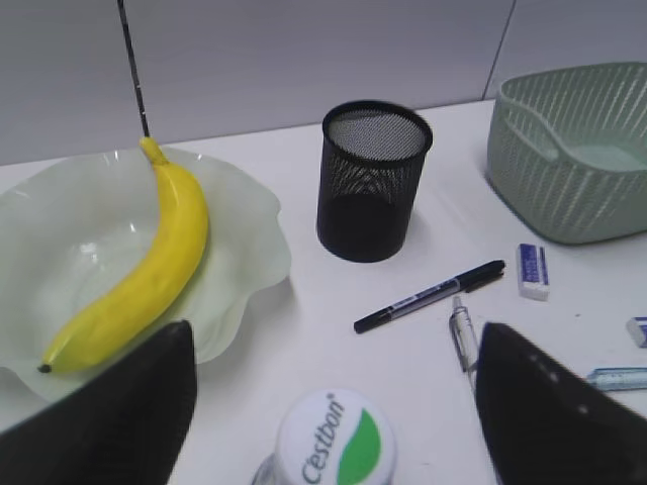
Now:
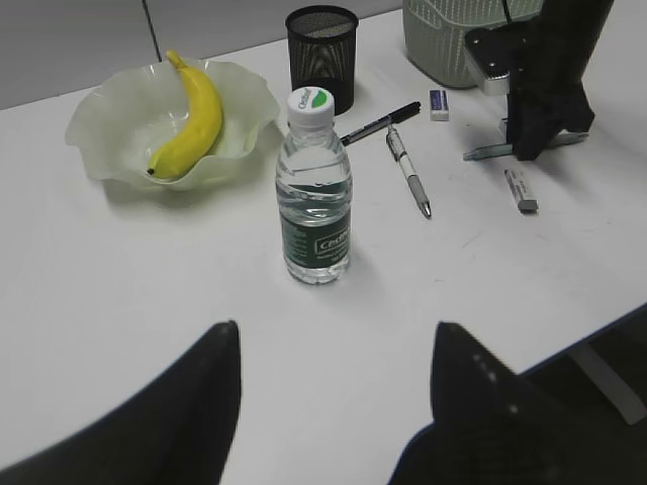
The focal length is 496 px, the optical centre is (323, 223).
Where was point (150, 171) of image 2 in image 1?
[43, 368]
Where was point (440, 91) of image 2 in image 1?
[536, 247]
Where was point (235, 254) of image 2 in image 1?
out of view
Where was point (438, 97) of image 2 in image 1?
[533, 258]
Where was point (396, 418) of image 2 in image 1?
out of view
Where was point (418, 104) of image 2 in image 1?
[501, 264]
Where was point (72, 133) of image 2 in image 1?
out of view
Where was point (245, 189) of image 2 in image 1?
[211, 391]
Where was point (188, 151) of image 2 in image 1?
[129, 318]
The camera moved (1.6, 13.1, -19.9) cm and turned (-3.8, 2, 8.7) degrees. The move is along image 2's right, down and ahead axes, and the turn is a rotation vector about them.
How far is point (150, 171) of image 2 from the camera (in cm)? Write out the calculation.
Same point in image 1: (43, 368)
Lens distortion: small
Without the rotation = (43, 368) rotated by (3.8, -2, -8.7) degrees = (49, 377)
Parallax in y = 377 - 171 = 206 px
Pixels from centre = 377 - 223 = 154 px
Depth = (focal length * move down - pixels from centre * move ahead) / parallax = (496 * 13.1 - 154 * (-19.9)) / 206 = (6497.6 - (-3064.6)) / 206 = 9562.2 / 206 = 46.4 cm
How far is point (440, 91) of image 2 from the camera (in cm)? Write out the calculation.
Same point in image 1: (536, 247)
Lens distortion: small
Without the rotation = (536, 247) rotated by (3.8, -2, -8.7) degrees = (515, 183)
Parallax in y = 183 - 91 = 92 px
Pixels from centre = 183 - 223 = -40 px
Depth = (focal length * move down - pixels from centre * move ahead) / parallax = (496 * 13.1 - (-40) * (-19.9)) / 92 = (6497.6 - 796) / 92 = 5701.6 / 92 = 62.0 cm
